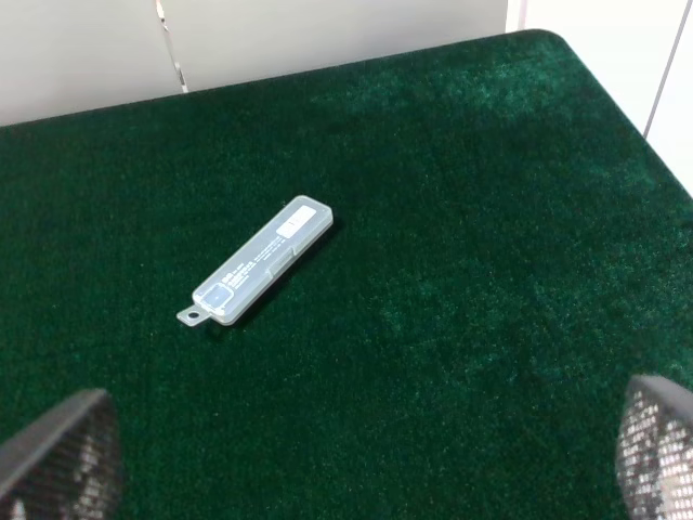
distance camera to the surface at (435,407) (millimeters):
426
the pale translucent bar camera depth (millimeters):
494
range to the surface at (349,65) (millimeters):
689
